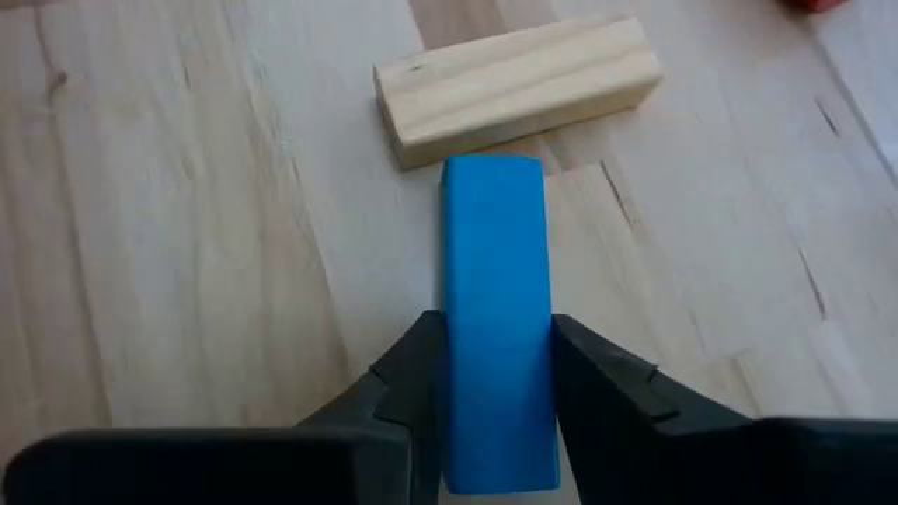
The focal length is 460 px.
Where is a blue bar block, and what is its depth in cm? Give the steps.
Location: (497, 300)
Endpoints: (448, 325), (549, 324)
Apparent size = √((549 - 448)² + (325 - 324)²) = 101 px
True size ≈ 2.2 cm
Distance from the camera = focal length · true size / apparent size = 460 · 2.2 / 101 = 10.0 cm
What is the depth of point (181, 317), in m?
0.11
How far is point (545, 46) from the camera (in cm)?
11.7
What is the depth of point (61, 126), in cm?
11.5
